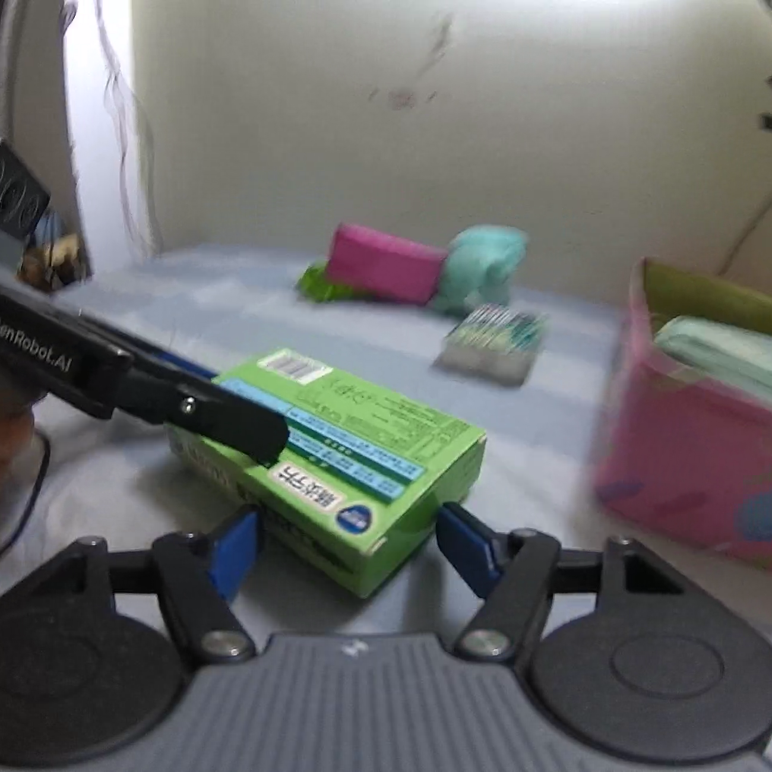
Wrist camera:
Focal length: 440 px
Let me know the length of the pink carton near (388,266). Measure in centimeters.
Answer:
Approximately 9.8 cm.
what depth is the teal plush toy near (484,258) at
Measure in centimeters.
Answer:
Approximately 33.2 cm.
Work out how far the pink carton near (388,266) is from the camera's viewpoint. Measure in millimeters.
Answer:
Approximately 368 mm.
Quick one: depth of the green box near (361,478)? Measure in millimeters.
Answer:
Approximately 124 mm.
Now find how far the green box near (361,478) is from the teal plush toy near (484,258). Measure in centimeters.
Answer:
Approximately 27.2 cm.
